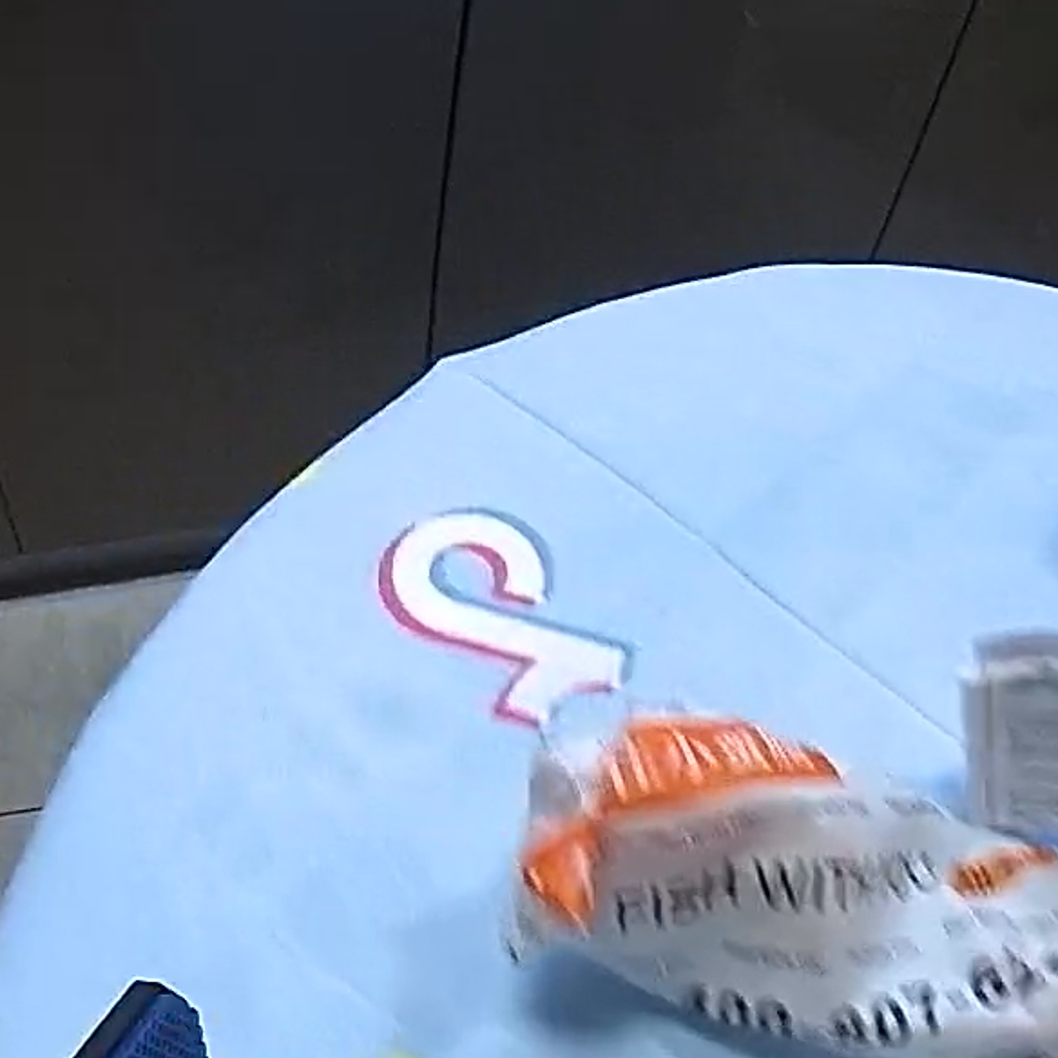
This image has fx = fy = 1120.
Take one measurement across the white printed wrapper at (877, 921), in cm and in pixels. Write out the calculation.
Real span ≈ 4.6 cm
Endpoints: (834, 1051), (919, 796)
Span in the image = √((919 − 834)² + (1051 − 796)²) = 269 px
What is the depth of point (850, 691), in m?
0.236
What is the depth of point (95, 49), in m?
0.486
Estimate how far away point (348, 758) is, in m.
0.202
